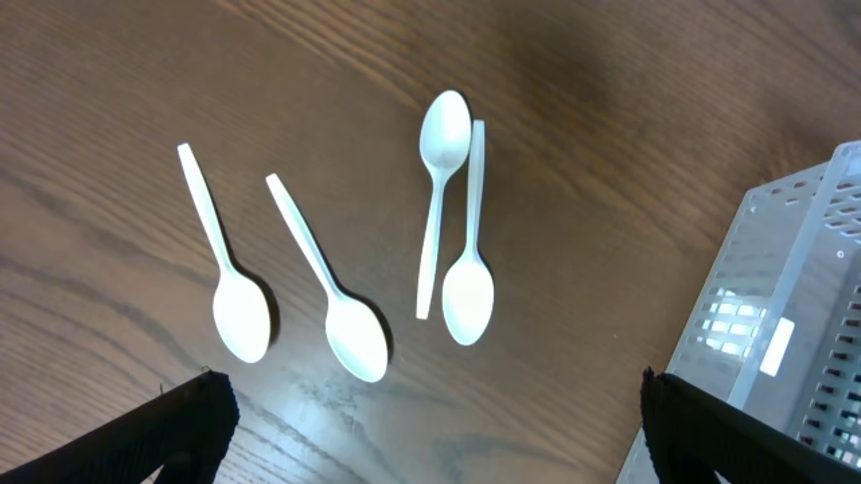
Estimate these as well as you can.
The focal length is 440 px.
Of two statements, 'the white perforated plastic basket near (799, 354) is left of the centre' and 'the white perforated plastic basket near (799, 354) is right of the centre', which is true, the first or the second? the second
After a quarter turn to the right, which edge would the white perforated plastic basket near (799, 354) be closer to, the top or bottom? bottom
